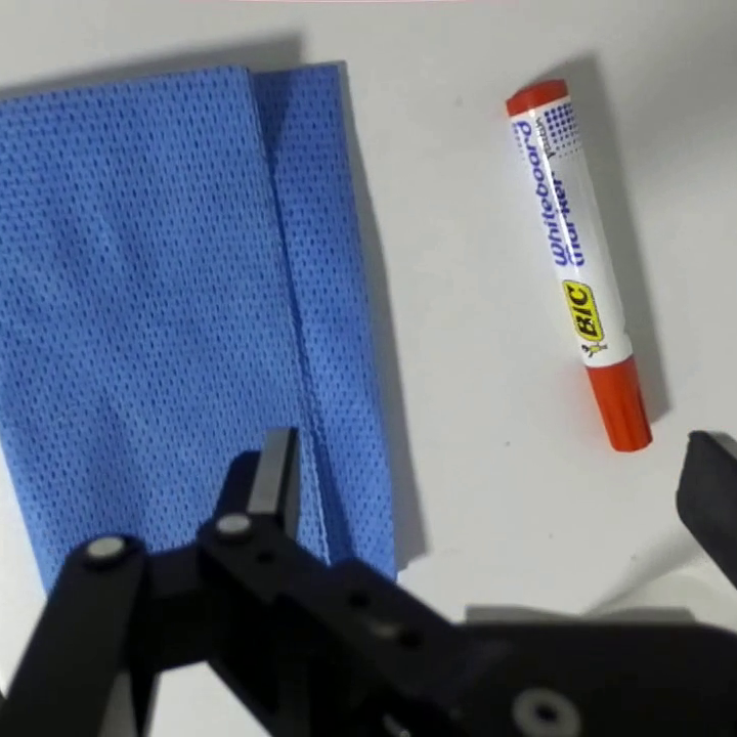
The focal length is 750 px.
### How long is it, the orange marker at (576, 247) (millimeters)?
136

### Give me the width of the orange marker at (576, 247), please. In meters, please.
0.019

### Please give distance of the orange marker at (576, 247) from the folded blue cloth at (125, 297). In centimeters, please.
15.4

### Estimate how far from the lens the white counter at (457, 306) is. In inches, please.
10.8

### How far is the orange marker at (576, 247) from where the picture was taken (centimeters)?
25.4

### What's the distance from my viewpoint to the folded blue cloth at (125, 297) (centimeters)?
25.5

